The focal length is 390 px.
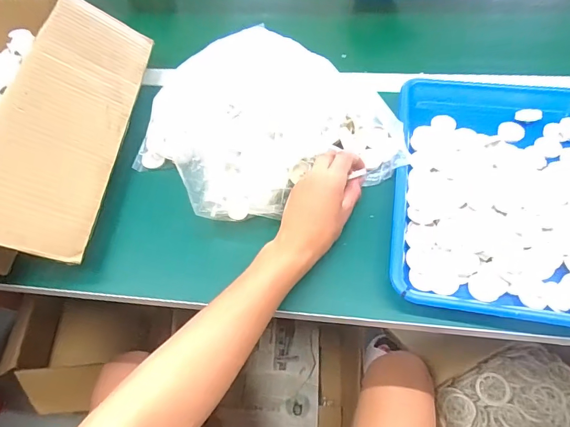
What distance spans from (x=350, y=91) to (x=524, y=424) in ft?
2.17

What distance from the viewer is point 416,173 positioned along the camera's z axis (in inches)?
19.12

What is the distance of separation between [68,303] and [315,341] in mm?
669

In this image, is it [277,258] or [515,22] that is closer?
[277,258]

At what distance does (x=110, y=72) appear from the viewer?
0.55 m

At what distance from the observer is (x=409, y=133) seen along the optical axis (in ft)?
1.72

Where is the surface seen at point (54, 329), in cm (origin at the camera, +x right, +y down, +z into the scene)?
(-59.2, 29.8, 101.1)

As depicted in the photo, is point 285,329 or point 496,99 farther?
point 285,329

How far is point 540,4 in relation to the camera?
1.20m

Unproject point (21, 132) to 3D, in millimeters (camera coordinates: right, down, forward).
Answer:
(-295, -91, 440)

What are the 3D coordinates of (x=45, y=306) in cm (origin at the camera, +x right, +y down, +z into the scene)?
(-60.4, 23.6, 99.1)

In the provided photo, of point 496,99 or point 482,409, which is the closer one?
point 496,99

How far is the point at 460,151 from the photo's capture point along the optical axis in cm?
50.1

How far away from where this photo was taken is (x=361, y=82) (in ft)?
1.82

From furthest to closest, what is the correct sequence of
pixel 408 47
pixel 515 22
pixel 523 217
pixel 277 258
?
1. pixel 408 47
2. pixel 515 22
3. pixel 523 217
4. pixel 277 258

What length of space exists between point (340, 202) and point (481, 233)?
6.20 inches

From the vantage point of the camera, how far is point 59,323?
1.02m

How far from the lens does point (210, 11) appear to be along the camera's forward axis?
1.69 meters

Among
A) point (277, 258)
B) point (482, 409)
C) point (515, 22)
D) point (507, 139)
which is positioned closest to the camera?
point (277, 258)

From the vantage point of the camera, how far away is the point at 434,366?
2.344 feet

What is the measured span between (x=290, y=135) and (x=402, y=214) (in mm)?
176

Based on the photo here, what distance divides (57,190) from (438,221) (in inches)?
16.97

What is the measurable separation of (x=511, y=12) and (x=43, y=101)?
1.39 metres
